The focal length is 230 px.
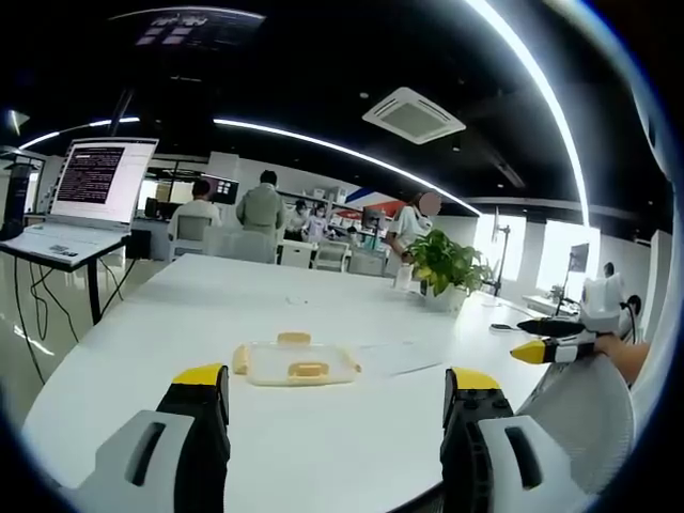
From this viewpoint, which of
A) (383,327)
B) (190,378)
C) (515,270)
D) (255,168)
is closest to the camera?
(190,378)

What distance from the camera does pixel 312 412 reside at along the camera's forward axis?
241 mm

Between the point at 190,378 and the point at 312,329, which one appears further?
the point at 312,329

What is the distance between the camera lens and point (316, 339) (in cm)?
45.4

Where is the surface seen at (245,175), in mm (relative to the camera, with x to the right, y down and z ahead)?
(-2337, -2262, 5077)

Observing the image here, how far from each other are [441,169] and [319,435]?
16.103ft

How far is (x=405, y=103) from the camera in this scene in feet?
6.563

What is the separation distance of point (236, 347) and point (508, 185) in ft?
17.144

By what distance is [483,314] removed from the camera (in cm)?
92.6

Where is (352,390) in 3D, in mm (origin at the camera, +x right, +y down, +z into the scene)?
(22, 188, 302)

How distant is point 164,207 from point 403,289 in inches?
190.77

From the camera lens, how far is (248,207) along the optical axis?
2.443 meters

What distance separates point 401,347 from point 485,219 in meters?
6.284

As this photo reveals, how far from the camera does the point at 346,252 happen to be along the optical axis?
3359 mm

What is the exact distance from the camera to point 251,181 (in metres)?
5.156

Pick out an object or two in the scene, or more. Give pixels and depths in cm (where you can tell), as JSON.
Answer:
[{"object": "green plant", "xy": [444, 262], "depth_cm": 83.4}, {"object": "big white desk", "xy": [160, 321], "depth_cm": 33.7}, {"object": "laptop", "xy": [80, 198]}, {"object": "clear box", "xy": [296, 362]}]

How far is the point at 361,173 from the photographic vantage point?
18.531 ft

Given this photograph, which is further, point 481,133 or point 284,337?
point 481,133
